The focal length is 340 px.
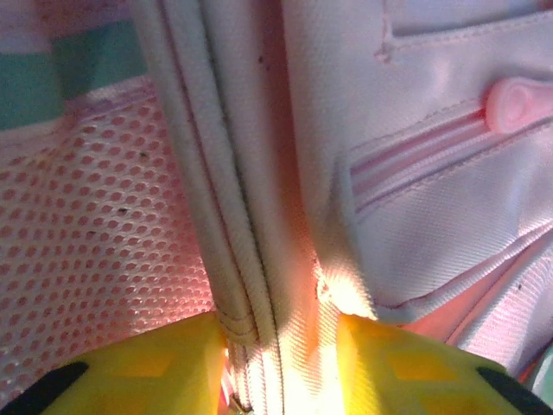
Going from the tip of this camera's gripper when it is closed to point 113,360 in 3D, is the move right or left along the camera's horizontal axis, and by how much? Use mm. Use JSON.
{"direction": "left", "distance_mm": 33}

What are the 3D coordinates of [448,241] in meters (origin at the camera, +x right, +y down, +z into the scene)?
(0.050, 0.010, 0.097)

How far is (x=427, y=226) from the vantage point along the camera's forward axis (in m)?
0.09

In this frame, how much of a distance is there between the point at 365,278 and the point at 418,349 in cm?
2.2

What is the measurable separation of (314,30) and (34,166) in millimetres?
65

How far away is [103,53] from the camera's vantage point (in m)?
0.07

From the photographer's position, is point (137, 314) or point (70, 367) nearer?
point (70, 367)

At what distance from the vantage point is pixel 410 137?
0.282ft

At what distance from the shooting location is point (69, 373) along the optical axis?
60mm

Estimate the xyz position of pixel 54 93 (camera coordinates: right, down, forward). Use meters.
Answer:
(-0.046, -0.023, 0.069)

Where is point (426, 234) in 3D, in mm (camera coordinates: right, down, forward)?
(42, 8, 94)

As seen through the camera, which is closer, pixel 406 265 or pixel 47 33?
pixel 47 33

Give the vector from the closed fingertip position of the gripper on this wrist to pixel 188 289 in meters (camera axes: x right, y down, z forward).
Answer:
(-0.027, -0.010, 0.006)

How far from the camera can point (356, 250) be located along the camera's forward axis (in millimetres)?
85

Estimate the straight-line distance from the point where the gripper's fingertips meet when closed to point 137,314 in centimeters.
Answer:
4.1

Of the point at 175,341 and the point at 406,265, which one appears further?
the point at 406,265

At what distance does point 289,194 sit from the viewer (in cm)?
8.1

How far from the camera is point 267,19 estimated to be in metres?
0.07

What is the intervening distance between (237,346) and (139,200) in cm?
4.6

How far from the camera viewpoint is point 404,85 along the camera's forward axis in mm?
80

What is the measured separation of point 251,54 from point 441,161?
0.191 ft

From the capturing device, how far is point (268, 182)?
0.248ft

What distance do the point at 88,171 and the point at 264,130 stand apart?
0.04 meters

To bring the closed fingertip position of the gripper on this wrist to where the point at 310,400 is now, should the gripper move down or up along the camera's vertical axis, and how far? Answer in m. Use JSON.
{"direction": "down", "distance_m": 0.024}
